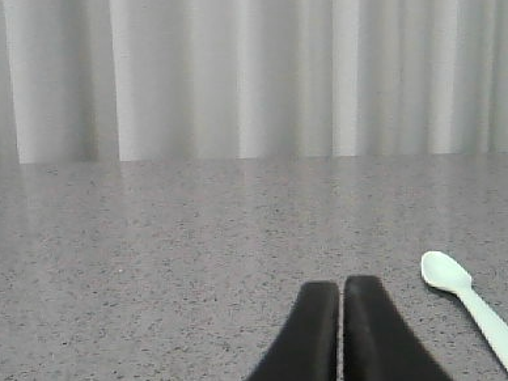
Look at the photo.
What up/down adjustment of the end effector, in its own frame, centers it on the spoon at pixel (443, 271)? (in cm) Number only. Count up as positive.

-16.8

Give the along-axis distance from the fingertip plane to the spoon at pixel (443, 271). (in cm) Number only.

28.8

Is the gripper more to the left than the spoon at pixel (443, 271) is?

Yes

